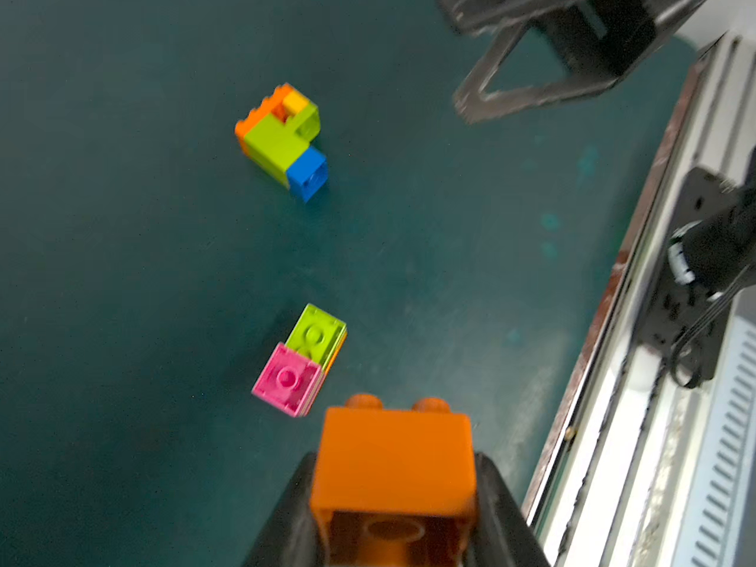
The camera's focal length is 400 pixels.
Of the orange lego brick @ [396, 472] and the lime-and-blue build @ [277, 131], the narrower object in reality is the orange lego brick.
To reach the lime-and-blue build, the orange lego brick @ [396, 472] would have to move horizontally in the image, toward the left.
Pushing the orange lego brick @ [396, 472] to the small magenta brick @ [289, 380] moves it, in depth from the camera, farther
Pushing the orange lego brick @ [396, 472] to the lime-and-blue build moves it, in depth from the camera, farther
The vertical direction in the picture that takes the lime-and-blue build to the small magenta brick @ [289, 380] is down.
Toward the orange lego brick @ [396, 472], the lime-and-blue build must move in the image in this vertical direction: down.
